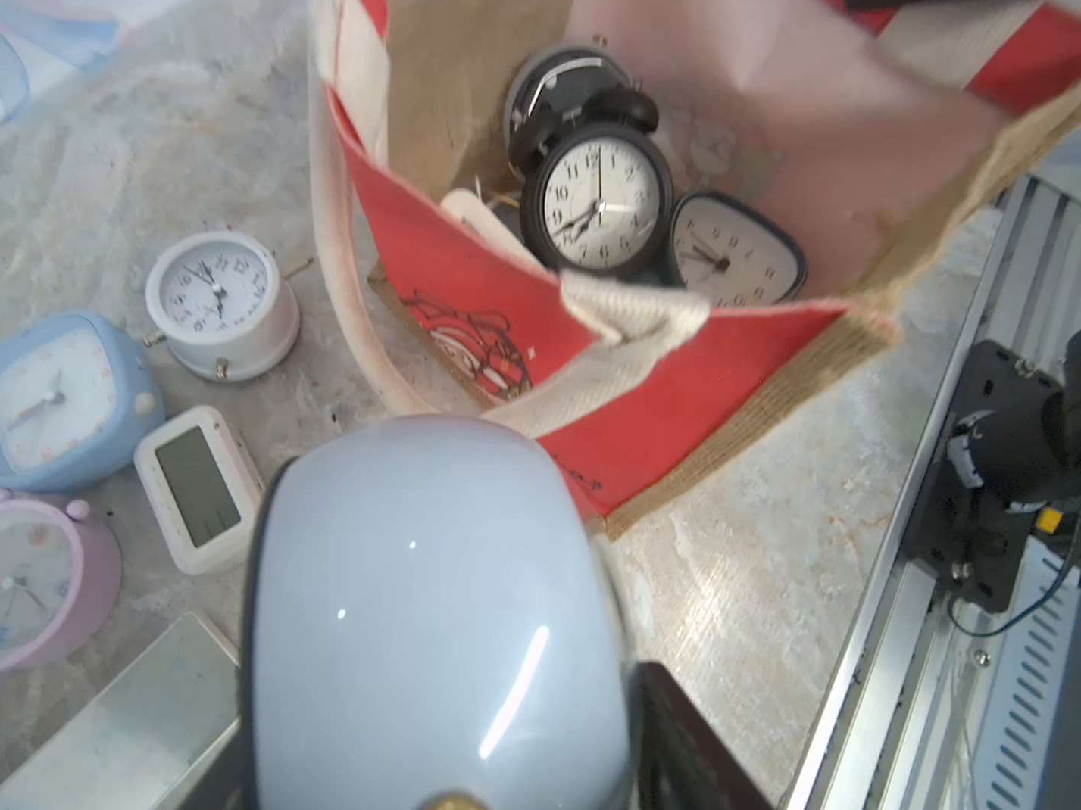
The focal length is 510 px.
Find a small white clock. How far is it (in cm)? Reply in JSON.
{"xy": [194, 463], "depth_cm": 30.0}
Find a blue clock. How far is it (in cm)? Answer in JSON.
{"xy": [63, 397], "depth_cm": 30.1}
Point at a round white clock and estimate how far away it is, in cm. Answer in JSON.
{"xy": [220, 296], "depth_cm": 32.7}
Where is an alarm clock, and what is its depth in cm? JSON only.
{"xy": [17, 580], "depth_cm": 27.5}
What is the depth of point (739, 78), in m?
0.282
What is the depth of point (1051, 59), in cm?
19.2
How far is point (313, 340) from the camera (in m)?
0.364
